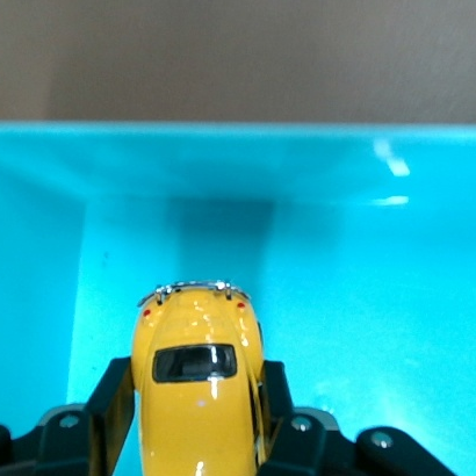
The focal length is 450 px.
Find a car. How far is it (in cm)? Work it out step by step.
Location: (197, 389)
Opposite edges: (140, 400), (271, 383)
Size in the image = √((271 − 140)² + (400 − 383)²) = 132 px
Actual size ≈ 4.2 cm
Depth = focal length × actual size ÷ size in the image = 450 × 4.2 ÷ 132 = 14.3 cm
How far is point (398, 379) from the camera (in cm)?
23.4
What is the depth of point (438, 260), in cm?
23.7
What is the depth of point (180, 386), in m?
0.139
